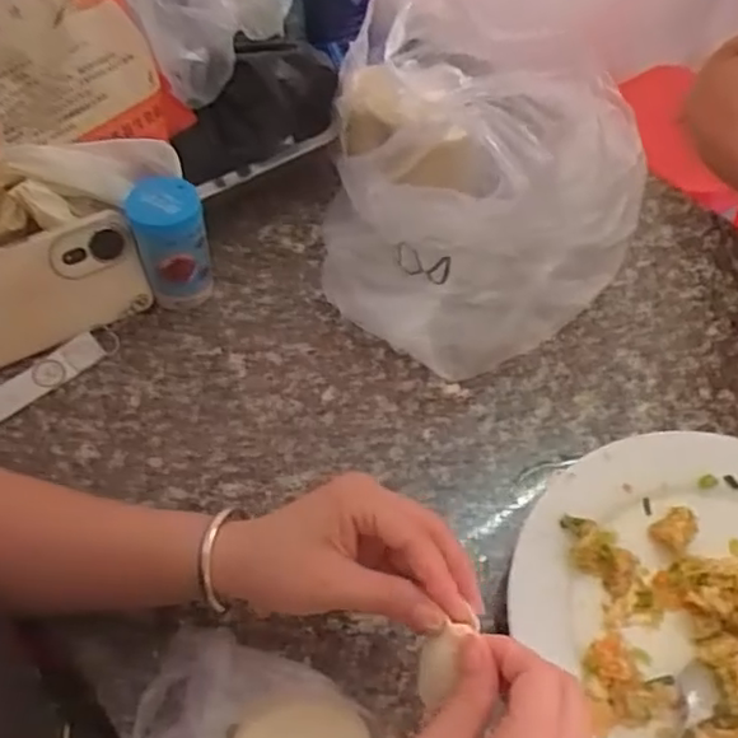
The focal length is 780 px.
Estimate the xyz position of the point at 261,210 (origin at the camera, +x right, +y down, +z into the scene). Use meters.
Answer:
(-0.090, -0.132, 0.656)

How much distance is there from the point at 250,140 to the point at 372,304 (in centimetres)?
16.3

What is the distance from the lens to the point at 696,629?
0.439 m

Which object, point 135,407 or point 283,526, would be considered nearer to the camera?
point 283,526

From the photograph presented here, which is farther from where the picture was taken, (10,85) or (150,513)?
(10,85)

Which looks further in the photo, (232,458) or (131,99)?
(131,99)

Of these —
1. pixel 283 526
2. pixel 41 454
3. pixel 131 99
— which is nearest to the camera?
pixel 283 526

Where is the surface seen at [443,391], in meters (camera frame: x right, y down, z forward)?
(0.052, 0.016, 0.552)

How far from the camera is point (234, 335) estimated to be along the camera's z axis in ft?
1.903

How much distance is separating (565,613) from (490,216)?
0.820 feet

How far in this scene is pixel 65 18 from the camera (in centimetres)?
54.8

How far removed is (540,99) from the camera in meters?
0.679

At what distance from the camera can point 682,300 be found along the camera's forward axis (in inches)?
24.16

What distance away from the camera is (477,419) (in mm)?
540

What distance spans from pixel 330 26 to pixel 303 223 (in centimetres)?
23.8

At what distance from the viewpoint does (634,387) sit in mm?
558

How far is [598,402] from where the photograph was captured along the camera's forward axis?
1.806 feet

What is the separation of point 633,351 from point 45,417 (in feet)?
1.373

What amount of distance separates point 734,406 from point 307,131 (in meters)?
0.387

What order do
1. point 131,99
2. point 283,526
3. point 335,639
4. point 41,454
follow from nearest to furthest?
point 283,526
point 335,639
point 41,454
point 131,99

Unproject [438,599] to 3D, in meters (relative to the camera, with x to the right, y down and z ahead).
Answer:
(0.032, 0.106, 0.362)

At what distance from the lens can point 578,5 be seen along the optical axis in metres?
1.169

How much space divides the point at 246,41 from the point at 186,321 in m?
0.254
